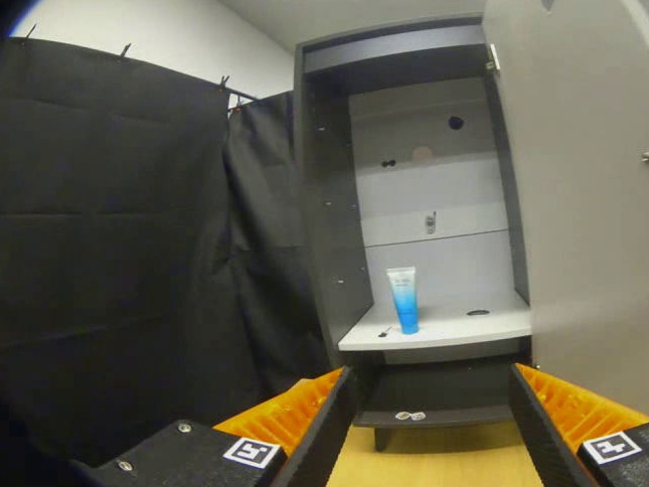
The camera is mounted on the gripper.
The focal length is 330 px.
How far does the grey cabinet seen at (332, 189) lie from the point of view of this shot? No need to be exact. 650mm
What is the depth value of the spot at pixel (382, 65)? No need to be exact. 569mm
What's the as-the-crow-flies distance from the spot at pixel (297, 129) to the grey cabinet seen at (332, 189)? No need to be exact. 165mm
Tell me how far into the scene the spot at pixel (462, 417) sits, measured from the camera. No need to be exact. 481mm
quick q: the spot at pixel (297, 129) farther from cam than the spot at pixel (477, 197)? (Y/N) N
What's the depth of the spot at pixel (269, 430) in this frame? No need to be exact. 99mm
